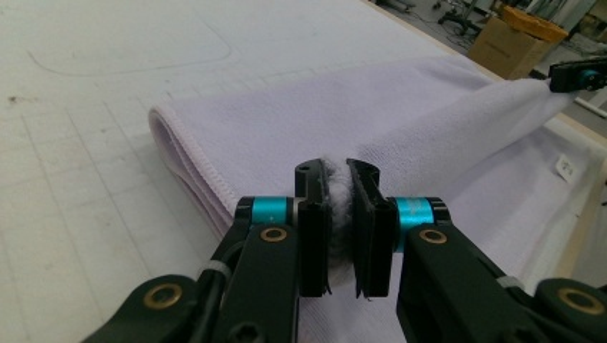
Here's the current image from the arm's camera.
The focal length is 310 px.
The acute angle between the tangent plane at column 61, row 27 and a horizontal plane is 0°.
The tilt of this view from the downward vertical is 47°.
